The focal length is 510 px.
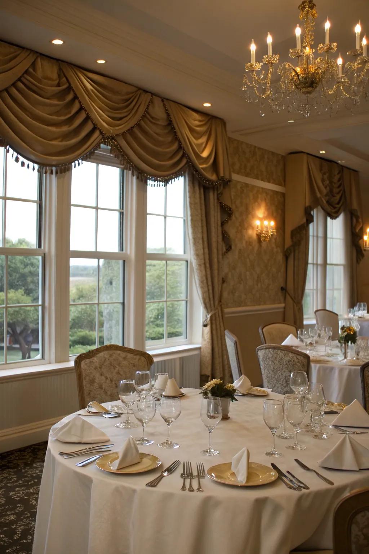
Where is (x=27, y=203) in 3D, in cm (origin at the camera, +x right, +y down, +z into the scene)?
(-135, -63, 441)

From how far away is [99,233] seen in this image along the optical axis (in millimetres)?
5027

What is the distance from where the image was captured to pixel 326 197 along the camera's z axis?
838 centimetres

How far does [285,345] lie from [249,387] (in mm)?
1730

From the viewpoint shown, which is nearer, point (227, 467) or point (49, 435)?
point (227, 467)

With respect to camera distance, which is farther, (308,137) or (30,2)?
(308,137)

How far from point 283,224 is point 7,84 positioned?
16.0 feet

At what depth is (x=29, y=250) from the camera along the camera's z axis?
4.41 m

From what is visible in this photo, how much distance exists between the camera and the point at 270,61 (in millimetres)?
3258

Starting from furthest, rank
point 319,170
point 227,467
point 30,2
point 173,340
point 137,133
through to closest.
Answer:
point 319,170, point 173,340, point 137,133, point 30,2, point 227,467

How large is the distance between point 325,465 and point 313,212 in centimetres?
720

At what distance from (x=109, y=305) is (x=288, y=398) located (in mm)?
3347

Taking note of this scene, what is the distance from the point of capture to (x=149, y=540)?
1.66 m

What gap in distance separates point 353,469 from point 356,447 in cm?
8

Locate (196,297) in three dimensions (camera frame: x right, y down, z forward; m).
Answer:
(0.15, 0.24, 6.12)

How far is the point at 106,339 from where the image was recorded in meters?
5.09

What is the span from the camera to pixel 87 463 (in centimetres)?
187

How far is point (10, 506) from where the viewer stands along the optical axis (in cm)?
315

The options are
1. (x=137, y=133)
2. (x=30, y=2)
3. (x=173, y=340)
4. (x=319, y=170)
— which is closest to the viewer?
(x=30, y=2)

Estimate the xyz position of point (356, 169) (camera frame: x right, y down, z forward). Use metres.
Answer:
(3.08, -1.92, 9.19)

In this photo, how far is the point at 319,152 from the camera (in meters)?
7.81

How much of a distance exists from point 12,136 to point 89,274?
1.56m

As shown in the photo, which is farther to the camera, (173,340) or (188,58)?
(173,340)
